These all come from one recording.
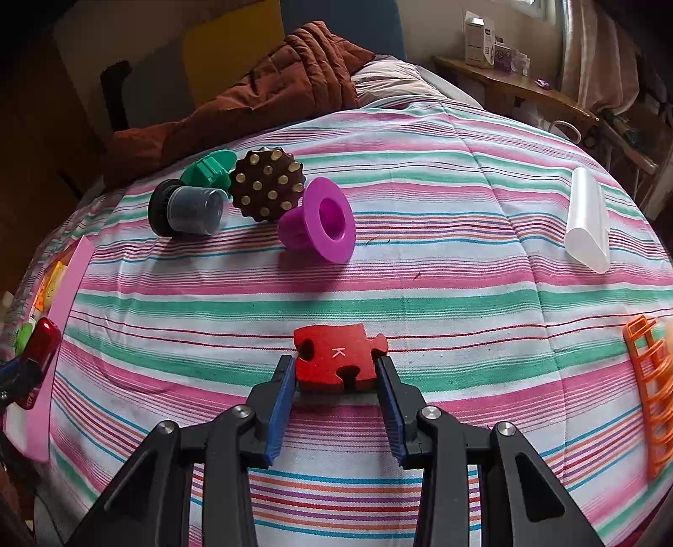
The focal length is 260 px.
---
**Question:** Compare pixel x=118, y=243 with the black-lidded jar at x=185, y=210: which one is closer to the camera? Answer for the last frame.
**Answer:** The black-lidded jar at x=185, y=210.

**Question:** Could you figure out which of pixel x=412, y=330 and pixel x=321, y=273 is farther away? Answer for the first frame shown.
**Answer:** Pixel x=321, y=273.

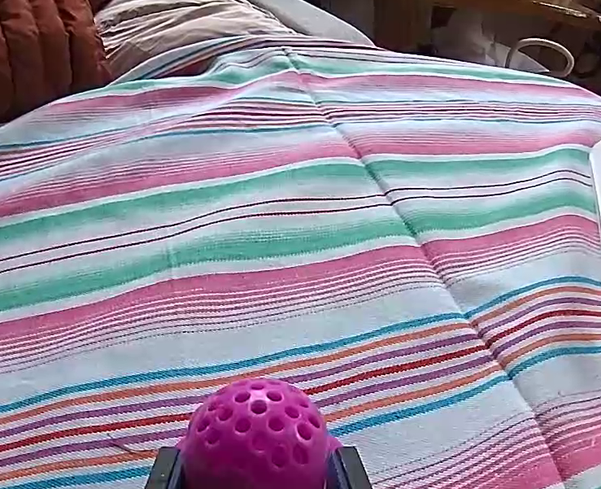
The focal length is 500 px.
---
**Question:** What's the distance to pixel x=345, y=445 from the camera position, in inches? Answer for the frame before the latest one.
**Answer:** 4.3 inches.

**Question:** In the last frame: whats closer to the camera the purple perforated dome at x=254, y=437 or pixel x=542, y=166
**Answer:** The purple perforated dome at x=254, y=437.

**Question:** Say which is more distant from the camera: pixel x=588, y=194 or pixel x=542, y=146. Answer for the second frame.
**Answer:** Pixel x=542, y=146.

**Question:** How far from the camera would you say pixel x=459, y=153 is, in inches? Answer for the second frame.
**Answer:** 10.6 inches.

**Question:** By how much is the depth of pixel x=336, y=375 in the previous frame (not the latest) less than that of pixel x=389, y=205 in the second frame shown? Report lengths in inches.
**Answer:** 4.5 inches.

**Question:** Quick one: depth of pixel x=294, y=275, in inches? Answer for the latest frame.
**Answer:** 7.2 inches.

